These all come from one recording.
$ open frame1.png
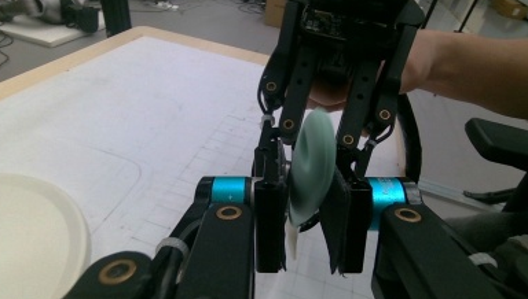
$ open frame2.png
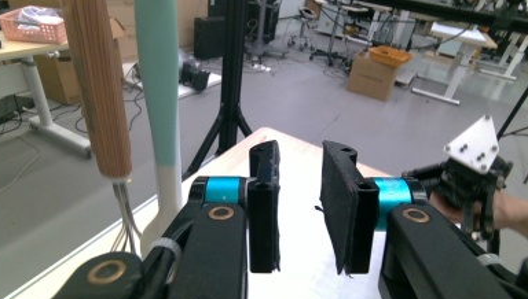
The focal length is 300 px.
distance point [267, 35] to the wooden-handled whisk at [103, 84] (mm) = 4292
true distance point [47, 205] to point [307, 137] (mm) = 1553
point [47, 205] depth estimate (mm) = 1359
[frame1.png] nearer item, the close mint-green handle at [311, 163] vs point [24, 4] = close mint-green handle at [311, 163]
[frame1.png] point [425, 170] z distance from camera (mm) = 1416
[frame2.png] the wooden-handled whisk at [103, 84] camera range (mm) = 147
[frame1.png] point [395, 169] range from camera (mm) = 380
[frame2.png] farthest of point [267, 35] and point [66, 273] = point [267, 35]
